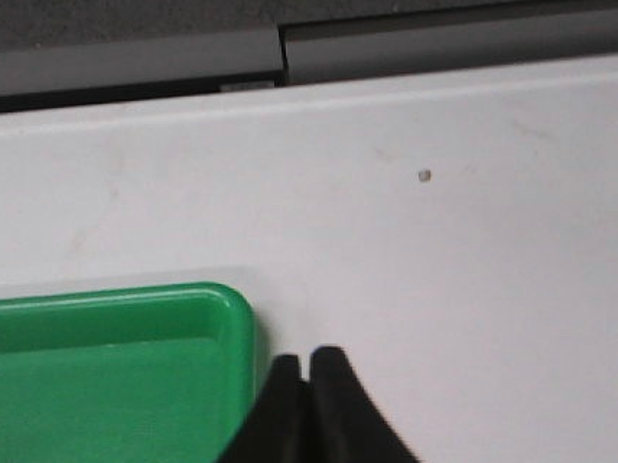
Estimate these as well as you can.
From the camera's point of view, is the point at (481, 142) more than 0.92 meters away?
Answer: no
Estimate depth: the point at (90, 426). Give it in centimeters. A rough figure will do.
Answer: The camera is 37 centimeters from the point at (90, 426).
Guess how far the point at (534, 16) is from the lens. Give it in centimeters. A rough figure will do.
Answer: The camera is 48 centimeters from the point at (534, 16).
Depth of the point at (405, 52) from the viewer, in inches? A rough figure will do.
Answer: About 20 inches.
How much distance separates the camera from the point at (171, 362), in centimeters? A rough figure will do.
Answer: Maybe 39 centimeters.
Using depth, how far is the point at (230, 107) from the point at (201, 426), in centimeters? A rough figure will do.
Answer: They're about 23 centimeters apart.
